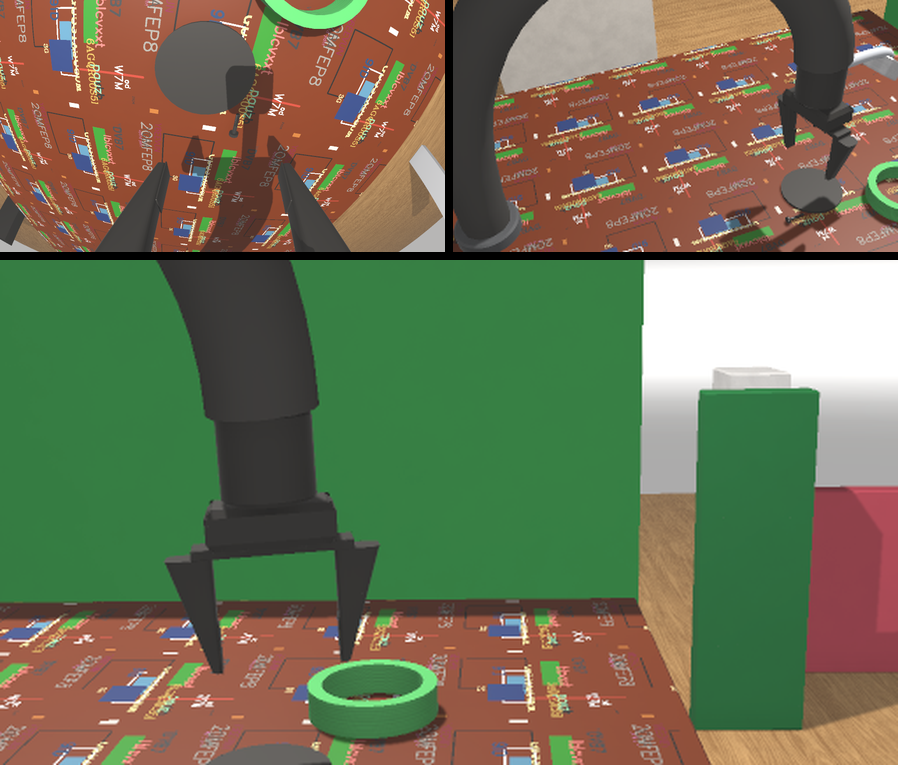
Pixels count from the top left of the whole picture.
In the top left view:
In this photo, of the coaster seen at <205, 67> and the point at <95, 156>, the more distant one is the point at <95, 156>.
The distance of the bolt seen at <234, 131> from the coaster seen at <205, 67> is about 71 mm.
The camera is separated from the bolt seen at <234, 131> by 221 mm.
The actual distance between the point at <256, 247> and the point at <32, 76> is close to 489 mm.
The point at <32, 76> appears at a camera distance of 180 mm.
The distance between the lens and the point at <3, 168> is 282 mm.
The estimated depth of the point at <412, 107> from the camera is 211 mm.
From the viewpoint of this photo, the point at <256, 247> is 421 mm away.
